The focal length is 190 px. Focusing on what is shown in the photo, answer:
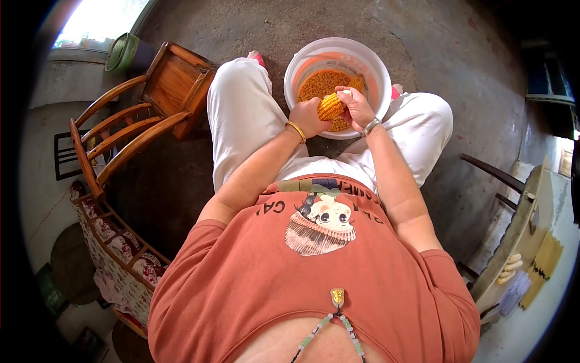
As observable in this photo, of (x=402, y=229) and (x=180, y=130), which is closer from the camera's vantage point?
(x=402, y=229)

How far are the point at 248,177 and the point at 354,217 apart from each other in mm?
209

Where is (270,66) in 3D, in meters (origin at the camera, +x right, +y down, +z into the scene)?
(-0.150, -0.556, 0.745)

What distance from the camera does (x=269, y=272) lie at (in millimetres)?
182

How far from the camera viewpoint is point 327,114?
1.339 feet

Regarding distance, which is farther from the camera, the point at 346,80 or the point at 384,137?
the point at 346,80

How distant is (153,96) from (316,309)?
84.7 cm

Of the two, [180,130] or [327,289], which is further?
[180,130]

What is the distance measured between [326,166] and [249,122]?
7.35 inches

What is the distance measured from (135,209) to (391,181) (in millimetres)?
1689

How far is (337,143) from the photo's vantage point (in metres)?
0.873

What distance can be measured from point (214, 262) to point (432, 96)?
22.18 inches

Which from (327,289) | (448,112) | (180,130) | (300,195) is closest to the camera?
(327,289)

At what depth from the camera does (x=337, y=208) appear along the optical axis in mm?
267

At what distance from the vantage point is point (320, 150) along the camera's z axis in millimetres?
860

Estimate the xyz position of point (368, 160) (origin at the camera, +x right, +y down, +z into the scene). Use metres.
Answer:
(0.160, -0.056, 0.428)

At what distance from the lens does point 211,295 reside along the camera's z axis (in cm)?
15.4

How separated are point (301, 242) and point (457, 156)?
46.43 inches

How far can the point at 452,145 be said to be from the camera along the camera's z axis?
828 millimetres

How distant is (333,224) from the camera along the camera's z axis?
24.8cm

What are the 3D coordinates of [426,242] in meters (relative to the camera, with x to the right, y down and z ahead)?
(0.212, 0.100, 0.257)

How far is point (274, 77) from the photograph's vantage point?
2.483 feet

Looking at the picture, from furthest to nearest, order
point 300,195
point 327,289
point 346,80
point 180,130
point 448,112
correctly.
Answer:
point 346,80 > point 180,130 > point 448,112 > point 300,195 > point 327,289
